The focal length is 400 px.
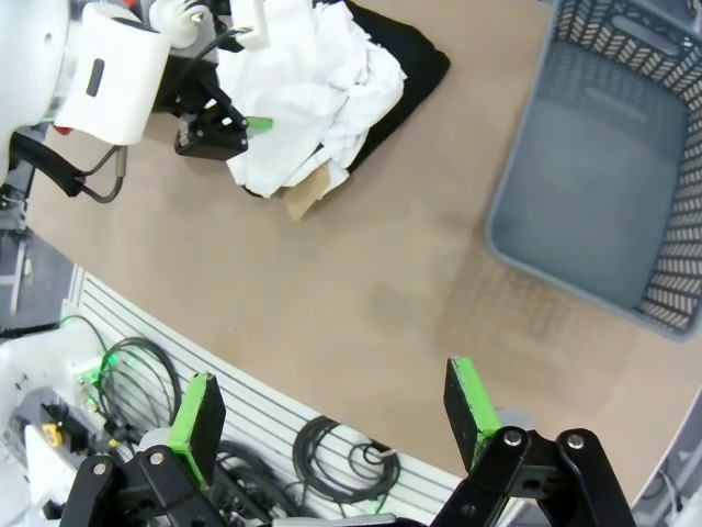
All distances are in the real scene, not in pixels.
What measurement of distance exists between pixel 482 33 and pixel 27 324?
2.727 metres

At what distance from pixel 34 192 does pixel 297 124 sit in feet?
2.209

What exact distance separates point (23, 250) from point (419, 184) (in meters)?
2.580

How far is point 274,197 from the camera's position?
0.488 metres

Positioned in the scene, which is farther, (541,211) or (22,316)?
(22,316)

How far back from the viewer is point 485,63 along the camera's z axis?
1.356ft

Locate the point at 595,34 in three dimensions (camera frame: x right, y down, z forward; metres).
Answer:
(0.275, -0.269, 0.336)

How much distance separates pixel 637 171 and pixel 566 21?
18.9 cm

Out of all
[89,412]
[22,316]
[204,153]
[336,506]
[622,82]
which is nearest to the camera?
[204,153]

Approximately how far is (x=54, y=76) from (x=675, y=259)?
0.534 metres

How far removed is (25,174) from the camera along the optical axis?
5.629 feet

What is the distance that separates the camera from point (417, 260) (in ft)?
1.463

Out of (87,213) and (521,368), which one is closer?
(521,368)

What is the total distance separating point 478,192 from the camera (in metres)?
0.425

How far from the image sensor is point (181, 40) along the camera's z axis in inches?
7.86

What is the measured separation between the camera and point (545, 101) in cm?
39.5

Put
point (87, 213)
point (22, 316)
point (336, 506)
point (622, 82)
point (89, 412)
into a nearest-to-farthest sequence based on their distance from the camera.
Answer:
point (622, 82) → point (87, 213) → point (336, 506) → point (89, 412) → point (22, 316)

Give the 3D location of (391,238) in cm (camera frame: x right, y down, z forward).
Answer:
(4.4, -3.9, 45.3)

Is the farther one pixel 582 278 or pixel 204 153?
pixel 582 278

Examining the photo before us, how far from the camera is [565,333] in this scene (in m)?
0.405

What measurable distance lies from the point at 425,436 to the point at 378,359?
0.111 m

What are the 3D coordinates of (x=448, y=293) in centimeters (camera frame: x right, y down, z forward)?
(10.6, 2.3, 43.9)

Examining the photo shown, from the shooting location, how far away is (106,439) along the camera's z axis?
2.306ft
